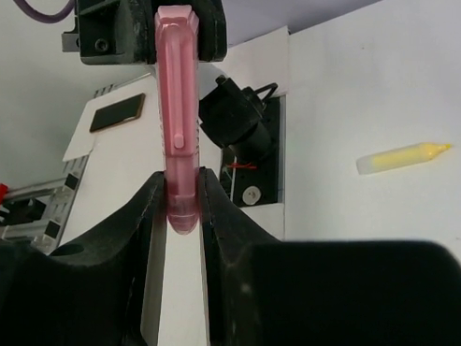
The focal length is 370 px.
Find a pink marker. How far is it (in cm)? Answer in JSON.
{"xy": [178, 21], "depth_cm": 10.4}
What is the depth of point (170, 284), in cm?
53.8
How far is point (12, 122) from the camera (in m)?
1.23
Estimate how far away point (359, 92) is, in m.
0.54
